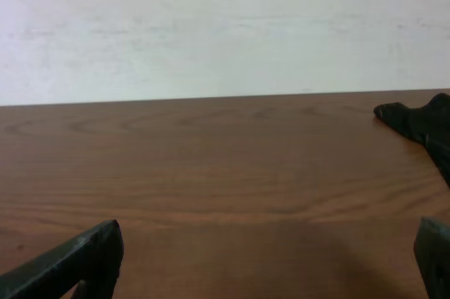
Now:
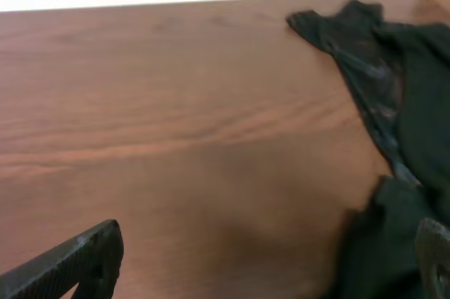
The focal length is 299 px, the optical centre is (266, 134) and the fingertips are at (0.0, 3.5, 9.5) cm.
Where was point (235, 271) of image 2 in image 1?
out of view
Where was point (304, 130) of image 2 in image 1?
[397, 216]
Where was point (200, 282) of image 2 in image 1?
out of view
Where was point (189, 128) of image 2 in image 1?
[282, 204]
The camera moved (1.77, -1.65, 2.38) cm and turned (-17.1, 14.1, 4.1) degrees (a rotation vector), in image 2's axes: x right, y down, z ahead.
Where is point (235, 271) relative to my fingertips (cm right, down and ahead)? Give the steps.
In image 1: out of view, so can't triangulate
Depth by eye ≈ 23.1 cm
Right of the camera = (x - centre x) × depth / focal length = (235 - 266) × 23.1 / 299 = -2.4 cm
Down from the camera = (y - centre y) × depth / focal length = (271 - 134) × 23.1 / 299 = 10.6 cm
Offset = (right, down, depth) - fingertips = (-2.4, 10.6, 23.1) - (0.0, 3.5, 9.5) = (-2.4, 7.1, 13.6) cm
Is that point where the fingertips would close? no
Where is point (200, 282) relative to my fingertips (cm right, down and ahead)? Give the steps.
In image 1: out of view, so can't triangulate
Depth by eye ≈ 22.3 cm
Right of the camera ≈ -4.9 cm
Down from the camera ≈ 11.2 cm
Offset = (right, down, depth) - fingertips = (-4.9, 11.2, 22.3) - (0.0, 3.5, 9.5) = (-4.9, 7.7, 12.8) cm
Is that point where the fingertips would close? no
